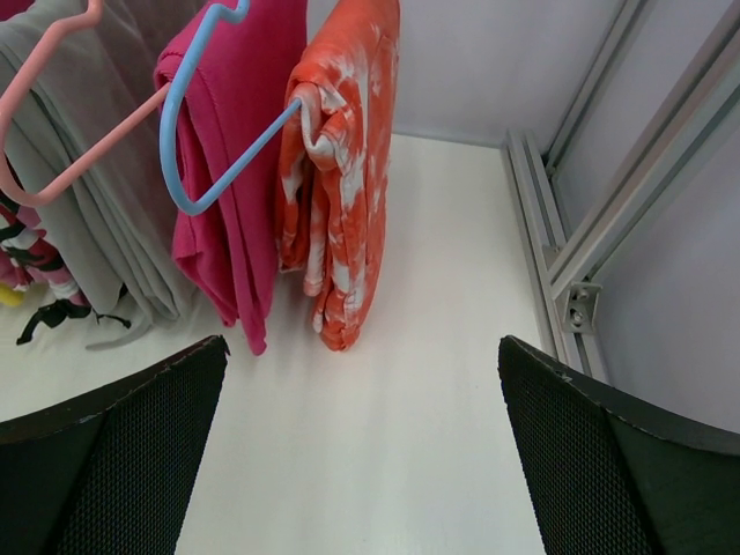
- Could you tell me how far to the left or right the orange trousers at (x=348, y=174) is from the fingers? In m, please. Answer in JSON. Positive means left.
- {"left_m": 0.009}
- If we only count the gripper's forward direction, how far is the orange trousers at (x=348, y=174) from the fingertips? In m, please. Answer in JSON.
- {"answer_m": 0.148}
